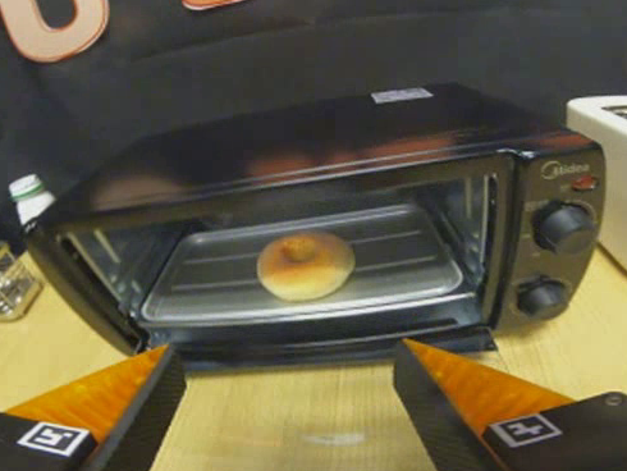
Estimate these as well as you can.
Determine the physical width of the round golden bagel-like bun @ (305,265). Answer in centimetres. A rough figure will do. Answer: 7
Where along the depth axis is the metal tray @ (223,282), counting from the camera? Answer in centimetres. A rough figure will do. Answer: 33
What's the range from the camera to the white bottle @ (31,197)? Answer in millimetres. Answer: 396
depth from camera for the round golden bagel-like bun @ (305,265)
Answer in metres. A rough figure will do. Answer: 0.30
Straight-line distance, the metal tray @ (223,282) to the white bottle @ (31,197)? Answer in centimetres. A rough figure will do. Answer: 25
